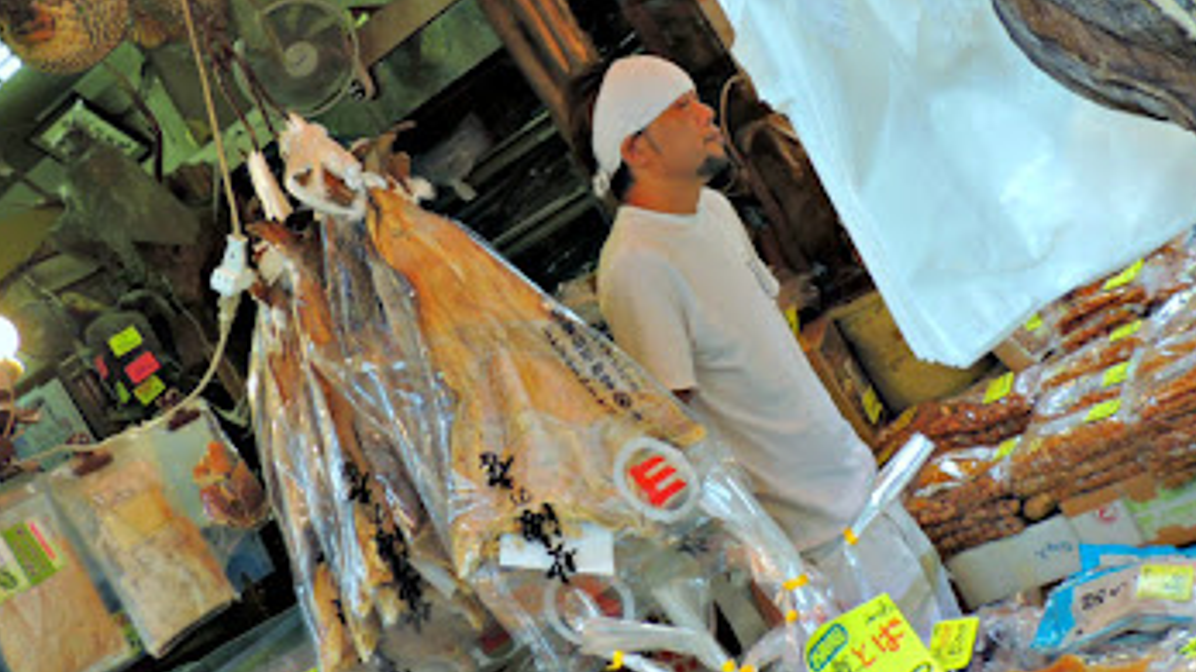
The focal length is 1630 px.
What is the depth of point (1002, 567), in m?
4.11
